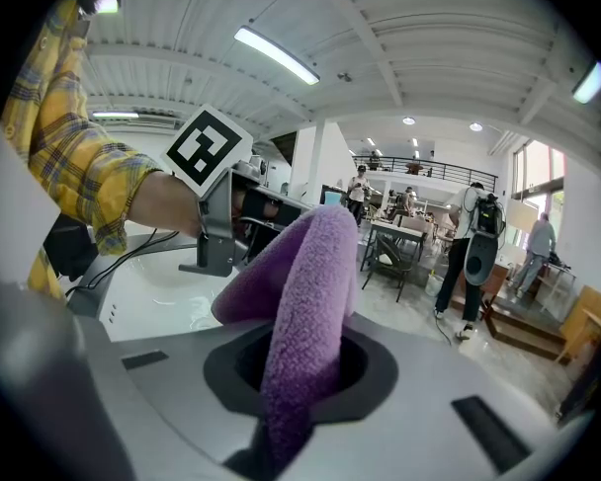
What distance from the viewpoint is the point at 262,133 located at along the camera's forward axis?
12.809ft

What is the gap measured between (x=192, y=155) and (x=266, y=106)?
3538mm

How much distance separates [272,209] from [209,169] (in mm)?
62

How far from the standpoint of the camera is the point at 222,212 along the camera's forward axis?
110 millimetres

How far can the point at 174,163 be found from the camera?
0.094 m

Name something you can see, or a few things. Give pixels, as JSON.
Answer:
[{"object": "fuzzy purple cloth", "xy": [305, 321]}]

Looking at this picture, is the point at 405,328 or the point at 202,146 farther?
the point at 405,328

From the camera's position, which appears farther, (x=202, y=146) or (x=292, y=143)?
(x=292, y=143)

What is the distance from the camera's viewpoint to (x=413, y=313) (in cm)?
128.1

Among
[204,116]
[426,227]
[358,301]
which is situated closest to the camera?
[204,116]

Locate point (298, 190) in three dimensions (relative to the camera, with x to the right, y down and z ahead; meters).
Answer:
(-0.068, -1.336, 3.829)

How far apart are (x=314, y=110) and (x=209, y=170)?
371.3 cm

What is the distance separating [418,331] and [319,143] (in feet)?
10.890

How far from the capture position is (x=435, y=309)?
4.264 ft

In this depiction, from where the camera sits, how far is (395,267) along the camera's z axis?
4.645 feet

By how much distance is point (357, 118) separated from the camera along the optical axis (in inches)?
85.12

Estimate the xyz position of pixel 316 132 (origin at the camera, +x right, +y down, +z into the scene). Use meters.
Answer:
(0.327, -2.226, 2.668)

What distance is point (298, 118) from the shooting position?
293.3 cm
